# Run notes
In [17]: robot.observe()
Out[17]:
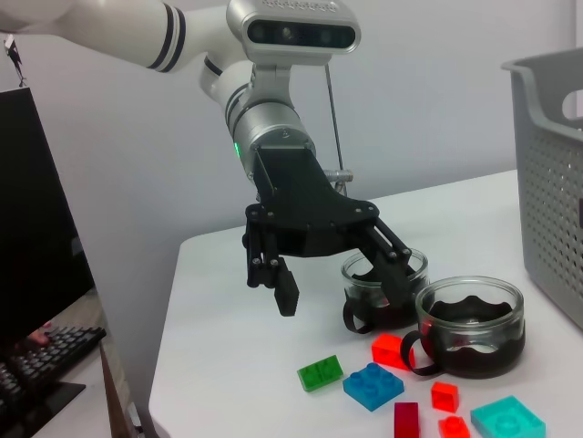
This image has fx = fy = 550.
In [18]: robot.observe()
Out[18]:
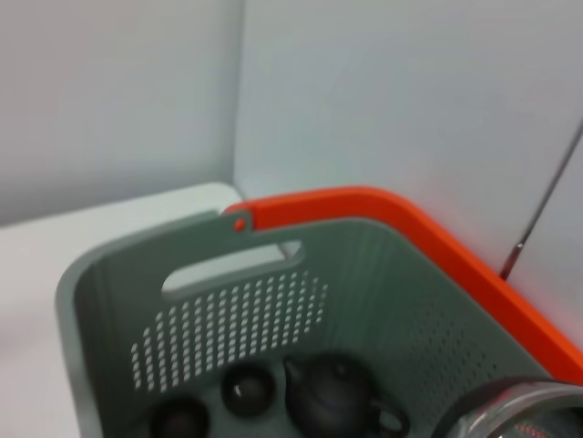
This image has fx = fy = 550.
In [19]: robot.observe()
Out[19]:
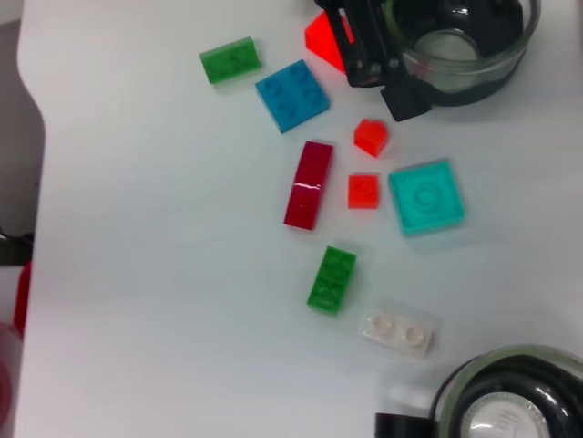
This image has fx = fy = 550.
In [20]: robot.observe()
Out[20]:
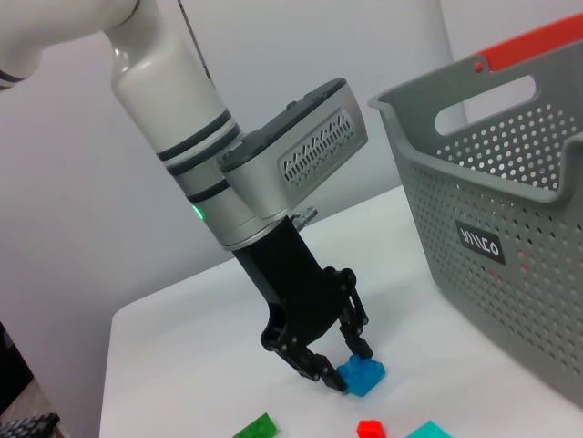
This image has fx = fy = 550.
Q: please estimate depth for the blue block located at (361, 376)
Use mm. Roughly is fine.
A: Roughly 453 mm.
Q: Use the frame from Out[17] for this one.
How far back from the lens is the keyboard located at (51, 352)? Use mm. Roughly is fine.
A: It's about 950 mm away.
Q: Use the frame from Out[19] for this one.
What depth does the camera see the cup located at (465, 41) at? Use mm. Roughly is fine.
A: Looks like 325 mm.
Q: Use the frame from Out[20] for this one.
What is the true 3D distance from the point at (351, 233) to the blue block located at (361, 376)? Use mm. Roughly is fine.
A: approx 320 mm
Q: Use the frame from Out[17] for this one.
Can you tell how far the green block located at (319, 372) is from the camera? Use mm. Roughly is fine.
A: Depth: 425 mm.
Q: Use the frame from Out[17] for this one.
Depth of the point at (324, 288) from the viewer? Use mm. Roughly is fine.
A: 577 mm from the camera.
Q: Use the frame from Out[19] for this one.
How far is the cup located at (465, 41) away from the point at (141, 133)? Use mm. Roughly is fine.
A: Best guess: 197 mm.
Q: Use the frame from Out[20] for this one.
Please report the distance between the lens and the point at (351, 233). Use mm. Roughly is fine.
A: Approximately 753 mm.
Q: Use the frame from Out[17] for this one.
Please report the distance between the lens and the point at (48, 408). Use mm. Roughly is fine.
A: The point at (48, 408) sits about 823 mm away.
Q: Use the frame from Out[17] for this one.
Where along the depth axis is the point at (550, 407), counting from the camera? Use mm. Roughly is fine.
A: Around 362 mm.
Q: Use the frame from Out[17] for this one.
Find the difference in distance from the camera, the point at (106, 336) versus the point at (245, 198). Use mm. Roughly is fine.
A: Just about 155 mm.
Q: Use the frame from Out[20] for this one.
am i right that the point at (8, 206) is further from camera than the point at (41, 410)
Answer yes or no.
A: No.
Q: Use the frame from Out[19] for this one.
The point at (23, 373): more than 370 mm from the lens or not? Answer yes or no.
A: No.
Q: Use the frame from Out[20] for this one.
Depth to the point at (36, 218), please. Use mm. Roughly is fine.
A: About 772 mm from the camera.
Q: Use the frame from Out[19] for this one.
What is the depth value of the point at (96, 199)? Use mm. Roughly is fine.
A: 313 mm.
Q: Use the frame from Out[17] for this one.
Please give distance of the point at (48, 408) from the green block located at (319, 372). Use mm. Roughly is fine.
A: It comes to 576 mm.
